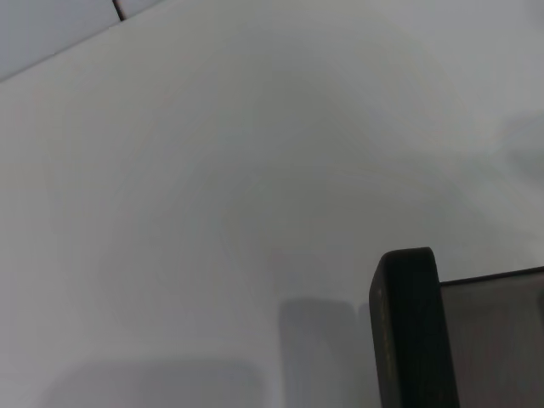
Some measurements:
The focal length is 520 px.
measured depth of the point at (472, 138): 21.5 inches
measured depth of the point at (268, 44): 25.2 inches
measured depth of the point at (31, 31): 24.9 inches
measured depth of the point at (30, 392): 19.4 inches
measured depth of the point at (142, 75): 25.3 inches
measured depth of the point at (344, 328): 19.3 inches
